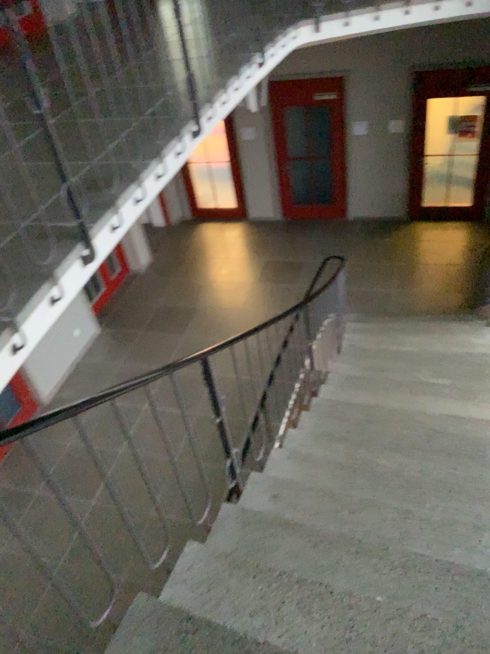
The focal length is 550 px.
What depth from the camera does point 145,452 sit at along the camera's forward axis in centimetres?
181

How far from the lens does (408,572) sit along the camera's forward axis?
2092 mm

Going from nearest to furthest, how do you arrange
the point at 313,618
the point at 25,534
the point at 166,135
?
the point at 25,534 → the point at 313,618 → the point at 166,135

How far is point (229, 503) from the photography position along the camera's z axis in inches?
98.1

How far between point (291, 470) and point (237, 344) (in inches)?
32.9

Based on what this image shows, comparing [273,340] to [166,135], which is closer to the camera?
[273,340]

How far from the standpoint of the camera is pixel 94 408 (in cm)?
153

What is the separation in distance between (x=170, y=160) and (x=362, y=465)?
2041 mm

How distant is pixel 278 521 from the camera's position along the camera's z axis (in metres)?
2.39

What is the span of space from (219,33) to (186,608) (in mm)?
3423

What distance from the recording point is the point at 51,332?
2.30 m

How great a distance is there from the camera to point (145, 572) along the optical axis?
1.88m

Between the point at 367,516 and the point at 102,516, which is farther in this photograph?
the point at 367,516

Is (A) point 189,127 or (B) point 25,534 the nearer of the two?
(B) point 25,534

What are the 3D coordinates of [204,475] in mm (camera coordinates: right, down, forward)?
(-164, 641, 2264)

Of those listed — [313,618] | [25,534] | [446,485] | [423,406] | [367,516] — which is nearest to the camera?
[25,534]

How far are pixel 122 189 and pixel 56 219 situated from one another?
1.32ft

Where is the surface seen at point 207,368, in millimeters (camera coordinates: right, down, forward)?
(-146, 188, 2154)

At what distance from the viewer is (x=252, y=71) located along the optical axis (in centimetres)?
437

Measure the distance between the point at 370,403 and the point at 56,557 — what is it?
9.28ft

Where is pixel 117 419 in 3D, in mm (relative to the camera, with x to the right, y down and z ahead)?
(-376, 294, 1626)

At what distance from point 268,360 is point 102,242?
103 cm

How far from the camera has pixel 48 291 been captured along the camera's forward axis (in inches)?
87.5
